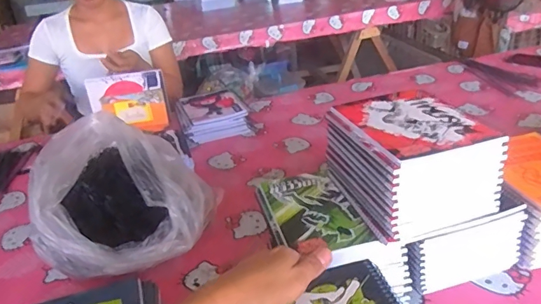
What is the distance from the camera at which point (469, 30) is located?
90.11 inches

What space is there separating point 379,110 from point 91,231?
485mm

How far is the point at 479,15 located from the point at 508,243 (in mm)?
1944

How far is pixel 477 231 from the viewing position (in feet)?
2.050

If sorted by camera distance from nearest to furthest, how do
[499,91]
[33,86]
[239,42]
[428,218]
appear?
[428,218] < [499,91] < [33,86] < [239,42]

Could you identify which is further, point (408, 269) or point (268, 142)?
point (268, 142)

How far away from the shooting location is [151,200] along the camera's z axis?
696 millimetres

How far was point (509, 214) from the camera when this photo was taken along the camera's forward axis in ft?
2.040

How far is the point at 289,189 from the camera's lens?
0.726 m

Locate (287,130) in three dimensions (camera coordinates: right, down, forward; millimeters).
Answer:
(43, -55, 1198)

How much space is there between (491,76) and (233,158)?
83.7cm

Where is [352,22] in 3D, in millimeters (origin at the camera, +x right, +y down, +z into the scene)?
(444, -698, 2509)

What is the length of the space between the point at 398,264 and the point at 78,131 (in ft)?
1.904

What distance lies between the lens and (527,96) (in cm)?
125.4

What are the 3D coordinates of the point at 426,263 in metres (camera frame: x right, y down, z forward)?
(0.211, 0.151, 0.628)

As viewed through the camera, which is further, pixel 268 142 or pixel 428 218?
pixel 268 142

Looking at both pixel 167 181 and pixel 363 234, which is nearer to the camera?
pixel 363 234

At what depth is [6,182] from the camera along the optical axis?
108.0 centimetres

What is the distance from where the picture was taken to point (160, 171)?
726mm

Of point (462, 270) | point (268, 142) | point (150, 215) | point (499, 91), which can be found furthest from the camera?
point (499, 91)

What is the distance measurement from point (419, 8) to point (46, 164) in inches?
94.55

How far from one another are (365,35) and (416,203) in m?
2.247

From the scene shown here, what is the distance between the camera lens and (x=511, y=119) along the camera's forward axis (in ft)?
3.716
